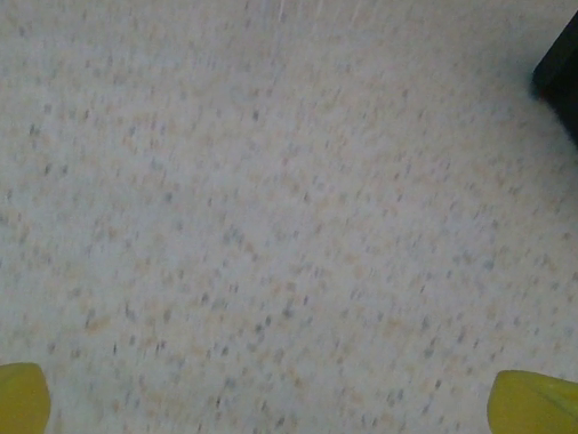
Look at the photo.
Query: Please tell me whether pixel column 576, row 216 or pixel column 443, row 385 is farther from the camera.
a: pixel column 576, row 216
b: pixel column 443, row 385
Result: a
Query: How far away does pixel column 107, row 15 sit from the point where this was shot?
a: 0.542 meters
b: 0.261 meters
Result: b
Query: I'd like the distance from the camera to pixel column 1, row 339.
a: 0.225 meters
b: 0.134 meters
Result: b
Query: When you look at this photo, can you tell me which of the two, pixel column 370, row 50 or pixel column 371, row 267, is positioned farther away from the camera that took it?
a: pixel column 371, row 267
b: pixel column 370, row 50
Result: b
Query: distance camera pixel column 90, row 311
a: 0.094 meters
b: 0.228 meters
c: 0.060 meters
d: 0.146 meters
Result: d
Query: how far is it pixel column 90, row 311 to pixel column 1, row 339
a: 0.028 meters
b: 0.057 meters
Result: a
